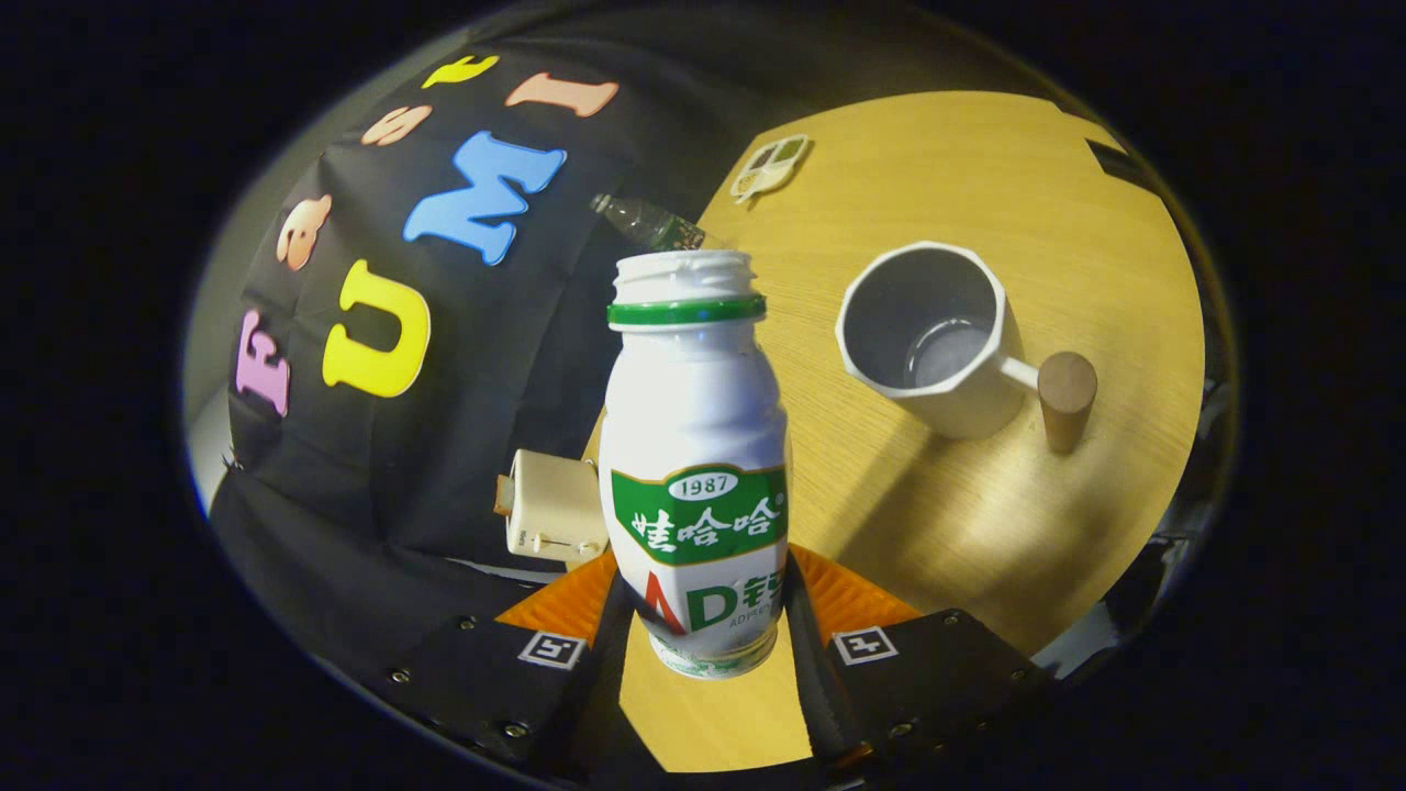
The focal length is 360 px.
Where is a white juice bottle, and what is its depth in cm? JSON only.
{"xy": [694, 461], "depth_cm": 8.0}
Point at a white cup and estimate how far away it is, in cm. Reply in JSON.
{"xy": [932, 335], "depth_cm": 18.5}
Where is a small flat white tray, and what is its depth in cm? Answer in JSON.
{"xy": [771, 167], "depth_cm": 46.4}
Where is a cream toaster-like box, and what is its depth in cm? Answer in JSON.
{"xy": [549, 505], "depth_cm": 43.6}
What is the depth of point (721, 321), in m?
0.078
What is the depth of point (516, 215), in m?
0.570
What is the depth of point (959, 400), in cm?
11.8
